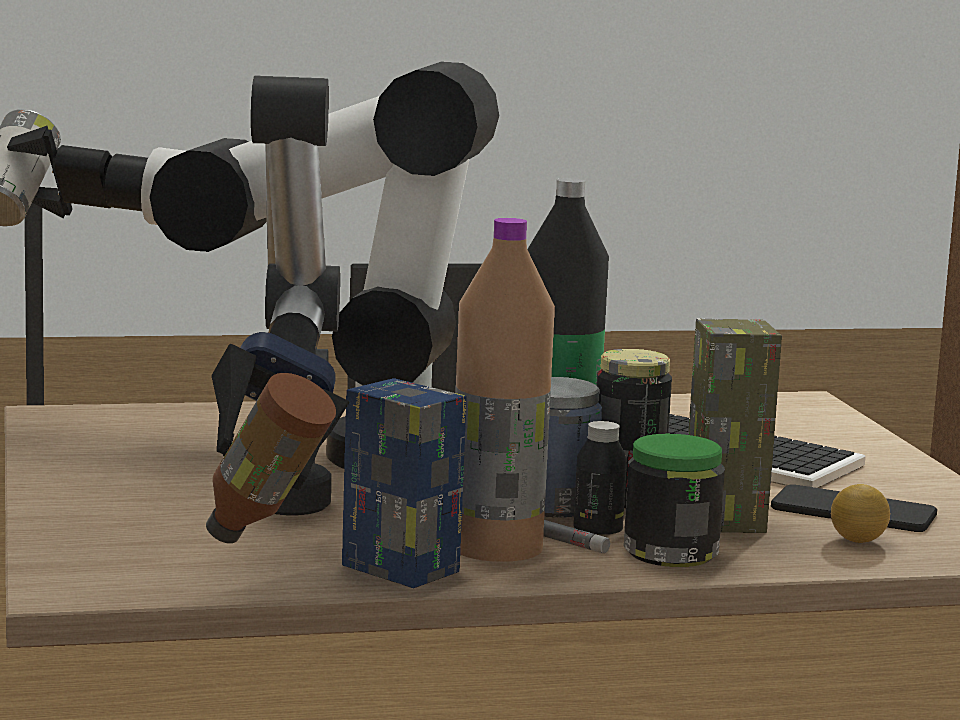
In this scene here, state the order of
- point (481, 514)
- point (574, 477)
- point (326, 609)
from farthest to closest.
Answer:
point (574, 477) > point (481, 514) > point (326, 609)

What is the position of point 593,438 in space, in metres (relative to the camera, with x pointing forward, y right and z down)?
(1.928, 0.109, 0.076)

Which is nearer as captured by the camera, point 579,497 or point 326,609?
point 326,609

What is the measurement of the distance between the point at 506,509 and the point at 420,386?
142mm

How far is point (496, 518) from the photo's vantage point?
1.837 meters

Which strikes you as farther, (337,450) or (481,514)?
(337,450)

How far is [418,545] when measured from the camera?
5.773 ft

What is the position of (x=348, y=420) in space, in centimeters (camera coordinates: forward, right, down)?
(178.4, -11.7, 5.4)

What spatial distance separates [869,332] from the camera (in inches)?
270.17

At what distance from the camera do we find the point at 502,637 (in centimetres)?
391.2

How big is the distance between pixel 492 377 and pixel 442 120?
332 mm

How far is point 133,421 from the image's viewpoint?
227.0 cm

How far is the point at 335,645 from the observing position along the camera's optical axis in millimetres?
3835

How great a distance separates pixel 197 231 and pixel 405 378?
267 mm

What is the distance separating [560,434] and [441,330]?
22.0cm

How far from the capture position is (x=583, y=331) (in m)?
2.088

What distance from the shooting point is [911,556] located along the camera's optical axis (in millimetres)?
1910
